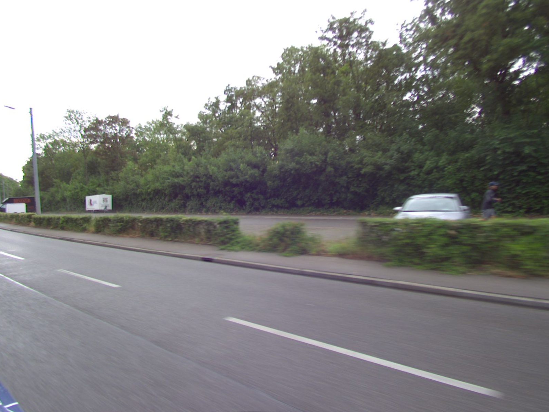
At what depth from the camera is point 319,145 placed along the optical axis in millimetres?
28482

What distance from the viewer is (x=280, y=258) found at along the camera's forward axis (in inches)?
351

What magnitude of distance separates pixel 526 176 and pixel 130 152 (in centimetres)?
6140

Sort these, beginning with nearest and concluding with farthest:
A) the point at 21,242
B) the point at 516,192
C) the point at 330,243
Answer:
the point at 330,243 → the point at 21,242 → the point at 516,192

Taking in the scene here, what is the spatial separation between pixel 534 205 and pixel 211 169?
25.1 meters

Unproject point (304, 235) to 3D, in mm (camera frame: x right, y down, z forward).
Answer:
(827, 788, 9502)

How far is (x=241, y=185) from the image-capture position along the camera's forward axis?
3311 cm

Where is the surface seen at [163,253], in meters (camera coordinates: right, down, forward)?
(-3.56, 1.48, 10.74)

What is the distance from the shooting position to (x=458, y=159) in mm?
22778

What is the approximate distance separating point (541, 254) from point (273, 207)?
30.0m

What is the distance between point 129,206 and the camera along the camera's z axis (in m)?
54.5

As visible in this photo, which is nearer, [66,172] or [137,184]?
[137,184]

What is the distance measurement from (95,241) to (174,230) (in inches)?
168

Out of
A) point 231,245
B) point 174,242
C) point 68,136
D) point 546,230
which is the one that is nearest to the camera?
point 546,230

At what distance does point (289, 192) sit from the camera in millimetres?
30874

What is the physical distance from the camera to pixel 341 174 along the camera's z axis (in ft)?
90.1

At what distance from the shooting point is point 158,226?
13869 mm

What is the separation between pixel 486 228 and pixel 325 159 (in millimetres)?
20562

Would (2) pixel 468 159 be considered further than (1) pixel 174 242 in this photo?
Yes

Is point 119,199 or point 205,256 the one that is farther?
point 119,199

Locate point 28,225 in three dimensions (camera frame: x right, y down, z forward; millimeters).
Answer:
(-19485, 1498, 26091)

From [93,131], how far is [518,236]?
63.6m

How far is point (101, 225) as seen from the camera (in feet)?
56.2
